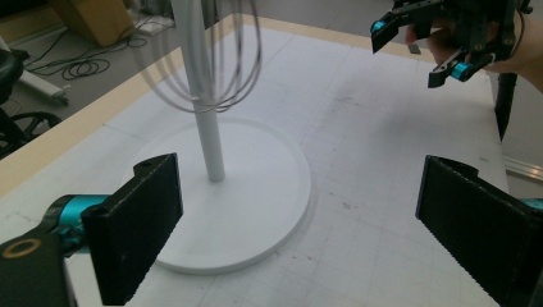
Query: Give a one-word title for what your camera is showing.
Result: Stand
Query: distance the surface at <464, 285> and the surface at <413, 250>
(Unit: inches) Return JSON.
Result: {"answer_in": 1.8}
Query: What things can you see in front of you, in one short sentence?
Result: I can see a pole on a round base, blurry wire loops, a table, a cardboard box, some cables and a hand with another gripper.
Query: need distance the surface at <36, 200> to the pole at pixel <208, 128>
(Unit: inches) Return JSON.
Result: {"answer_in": 8.4}
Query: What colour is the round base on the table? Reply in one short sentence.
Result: The round base is white.
